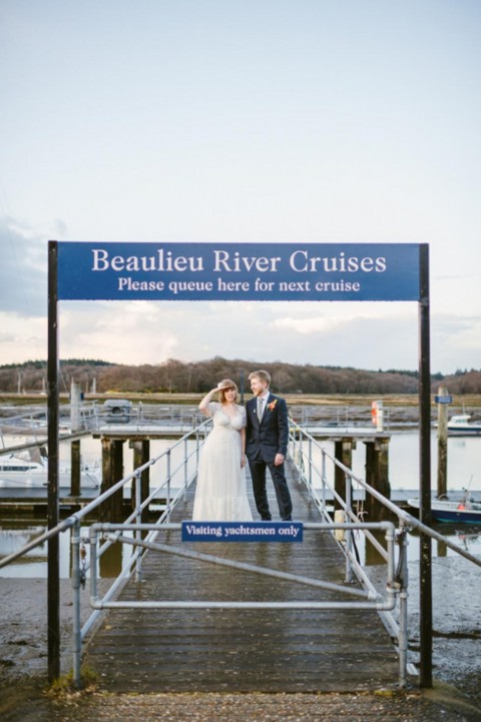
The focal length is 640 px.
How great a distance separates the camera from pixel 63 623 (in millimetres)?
6223

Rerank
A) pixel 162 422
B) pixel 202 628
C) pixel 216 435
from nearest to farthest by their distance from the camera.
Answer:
pixel 202 628 → pixel 216 435 → pixel 162 422

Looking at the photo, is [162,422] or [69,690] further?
[162,422]

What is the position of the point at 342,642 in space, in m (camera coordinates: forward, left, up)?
(4.16, -0.66, -1.83)

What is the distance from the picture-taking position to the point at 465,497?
808 inches

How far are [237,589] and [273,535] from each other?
1.54 metres

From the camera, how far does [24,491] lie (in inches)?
880

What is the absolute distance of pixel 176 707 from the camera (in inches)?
135

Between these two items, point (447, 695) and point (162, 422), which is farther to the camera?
point (162, 422)

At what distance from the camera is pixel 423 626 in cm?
400

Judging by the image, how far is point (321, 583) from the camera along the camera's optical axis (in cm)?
376

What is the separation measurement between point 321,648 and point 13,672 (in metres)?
2.50

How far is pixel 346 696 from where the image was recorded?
3535mm

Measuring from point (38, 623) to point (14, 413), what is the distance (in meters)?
65.0

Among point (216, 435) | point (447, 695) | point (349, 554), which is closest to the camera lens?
point (447, 695)

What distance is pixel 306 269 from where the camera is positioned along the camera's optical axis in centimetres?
420

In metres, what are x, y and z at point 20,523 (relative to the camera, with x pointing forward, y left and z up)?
(19.95, 6.86, -5.06)

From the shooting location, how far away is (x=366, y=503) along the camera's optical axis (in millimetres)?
20438

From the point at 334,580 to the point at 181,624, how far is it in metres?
1.54

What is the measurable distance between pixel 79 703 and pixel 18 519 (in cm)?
1827

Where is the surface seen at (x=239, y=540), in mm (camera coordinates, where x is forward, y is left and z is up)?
(3881, 3, -1088)

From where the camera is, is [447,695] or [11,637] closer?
[447,695]

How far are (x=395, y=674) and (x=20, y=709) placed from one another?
2116mm
